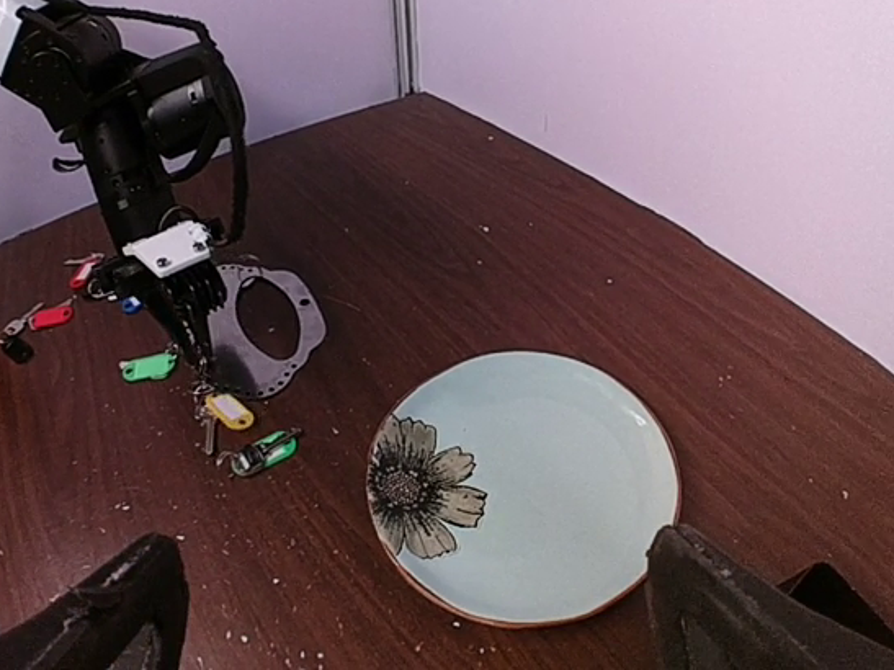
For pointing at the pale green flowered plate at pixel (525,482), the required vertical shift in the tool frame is down.
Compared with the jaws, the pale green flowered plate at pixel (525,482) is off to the right.
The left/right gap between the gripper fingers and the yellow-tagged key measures 133 mm to the left.
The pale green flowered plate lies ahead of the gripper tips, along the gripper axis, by 187 mm.
